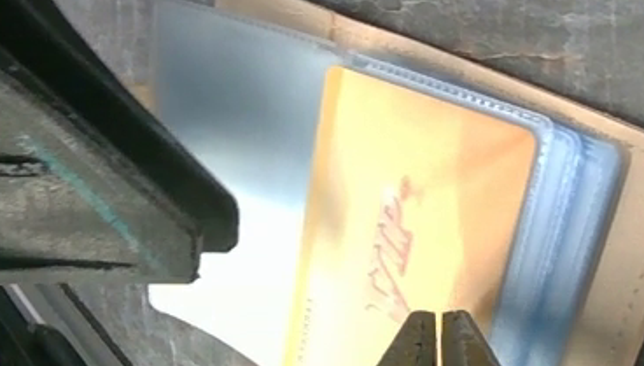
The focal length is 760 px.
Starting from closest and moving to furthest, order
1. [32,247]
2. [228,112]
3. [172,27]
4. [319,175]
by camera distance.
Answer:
[32,247]
[319,175]
[228,112]
[172,27]

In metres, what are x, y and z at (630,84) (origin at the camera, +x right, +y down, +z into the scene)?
(0.056, -0.018, 0.133)

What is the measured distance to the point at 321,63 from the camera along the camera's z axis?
187 mm

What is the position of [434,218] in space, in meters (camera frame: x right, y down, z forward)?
(0.025, 0.008, 0.161)

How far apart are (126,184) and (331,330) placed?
0.210 feet

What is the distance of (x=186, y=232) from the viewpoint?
0.532ft

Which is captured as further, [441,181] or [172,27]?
[172,27]

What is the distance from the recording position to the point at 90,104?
0.178 m

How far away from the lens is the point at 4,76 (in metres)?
0.156

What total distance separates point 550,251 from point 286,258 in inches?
3.39

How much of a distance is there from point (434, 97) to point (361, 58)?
0.087 feet

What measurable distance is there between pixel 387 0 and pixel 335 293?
0.072m

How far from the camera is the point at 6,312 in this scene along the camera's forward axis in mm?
413

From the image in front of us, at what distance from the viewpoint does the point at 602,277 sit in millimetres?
132

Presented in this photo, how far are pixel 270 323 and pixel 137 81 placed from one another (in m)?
0.117

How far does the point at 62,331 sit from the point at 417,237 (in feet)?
0.843

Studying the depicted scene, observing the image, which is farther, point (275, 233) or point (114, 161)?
point (275, 233)

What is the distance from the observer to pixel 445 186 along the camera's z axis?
158 mm

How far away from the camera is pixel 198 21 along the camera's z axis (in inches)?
9.24

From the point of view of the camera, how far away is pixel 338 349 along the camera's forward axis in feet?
0.629

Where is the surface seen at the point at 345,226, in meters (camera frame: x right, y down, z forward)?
(0.006, 0.011, 0.185)

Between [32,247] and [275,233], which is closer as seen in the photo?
[32,247]

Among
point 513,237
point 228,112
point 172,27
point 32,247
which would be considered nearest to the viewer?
point 513,237
